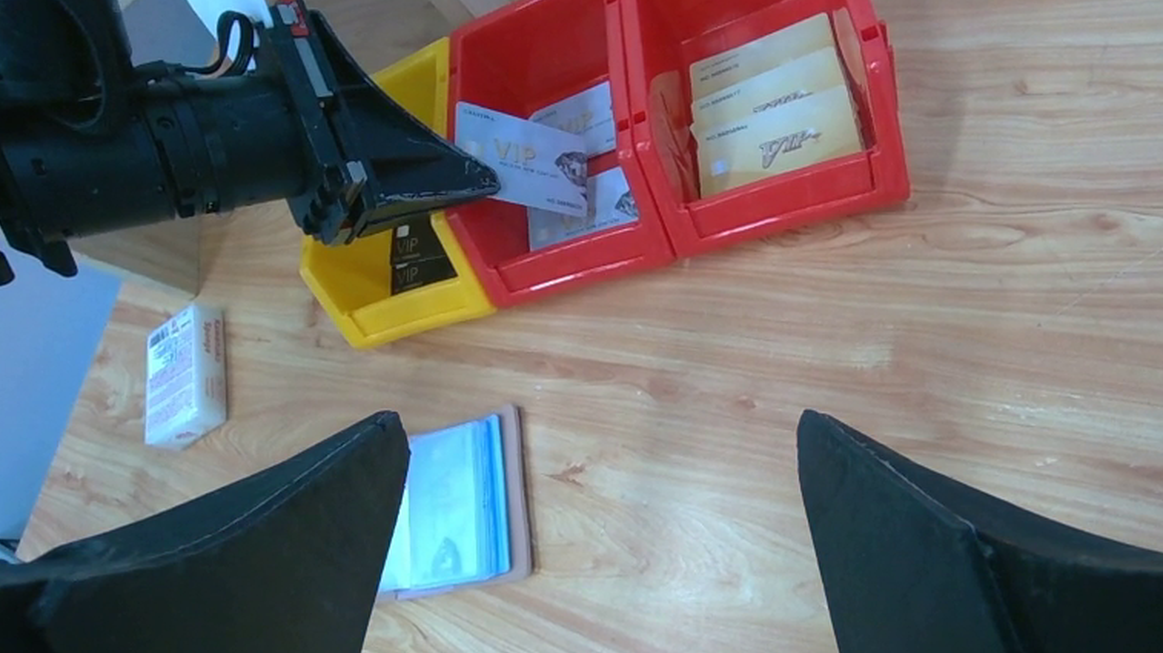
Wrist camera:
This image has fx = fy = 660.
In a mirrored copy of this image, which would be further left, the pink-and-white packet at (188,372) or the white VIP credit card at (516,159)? the white VIP credit card
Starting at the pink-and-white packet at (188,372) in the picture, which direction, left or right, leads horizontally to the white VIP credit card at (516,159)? right
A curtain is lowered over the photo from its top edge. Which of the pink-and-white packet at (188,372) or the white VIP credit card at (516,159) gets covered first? the white VIP credit card
